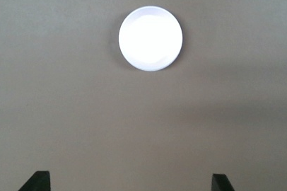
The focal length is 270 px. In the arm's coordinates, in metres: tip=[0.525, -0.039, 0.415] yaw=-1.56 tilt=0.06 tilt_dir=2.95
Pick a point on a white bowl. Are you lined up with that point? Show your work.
White bowl: pixel (150, 38)
Where the gripper would land: (145, 87)
Offset right in the image ≈ 0.011 m
Offset up in the image ≈ 0.100 m
Image right, in the arm's axes = (cos(yaw), sin(yaw)) = (cos(-1.56), sin(-1.56)) = (0.011, -1.000)
Image up, in the arm's axes = (-sin(yaw), cos(yaw)) = (1.000, 0.011)
Move = offset right · image right + offset up · image up = 0.011 · (0.011, -1.000) + 0.100 · (1.000, 0.011) = (0.100, -0.010) m
New position = tip + move = (0.525, -0.039) + (0.100, -0.010) = (0.625, -0.049) m
Distance to move = √(0.100² + (-0.010)²) = 0.100 m
Lined up (within 0.02 m)? 0.100 ≥ 0.02, so no
